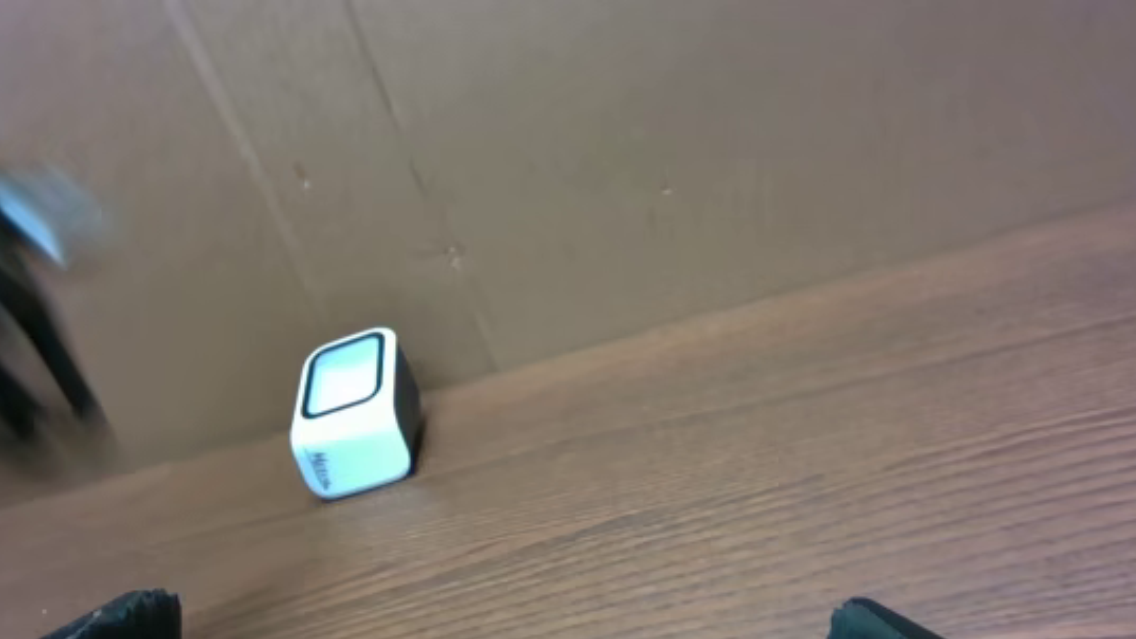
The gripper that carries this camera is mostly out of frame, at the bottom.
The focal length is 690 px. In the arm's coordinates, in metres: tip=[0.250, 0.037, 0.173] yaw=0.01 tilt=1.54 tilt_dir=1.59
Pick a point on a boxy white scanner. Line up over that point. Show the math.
Boxy white scanner: at (360, 415)
Going straight down, the gripper lands: below the image
Offset right in the image ≈ -0.165 m
Offset up in the image ≈ 0.388 m
Image right, in the arm's axes = (cos(yaw), sin(yaw)) = (cos(0.01), sin(0.01)) = (1.000, 0.010)
Image up, in the arm's axes = (-sin(yaw), cos(yaw)) = (-0.010, 1.000)
Move = offset right · image right + offset up · image up = -0.165 · (1.000, 0.010) + 0.388 · (-0.010, 1.000) = (-0.169, 0.386) m
Target = tip + move = (0.250, 0.037) + (-0.169, 0.386) = (0.081, 0.423) m
Distance to move = √((-0.169)² + 0.386²) = 0.421 m
Lined up already (within 0.02 m)? 0.421 ≥ 0.02, so no
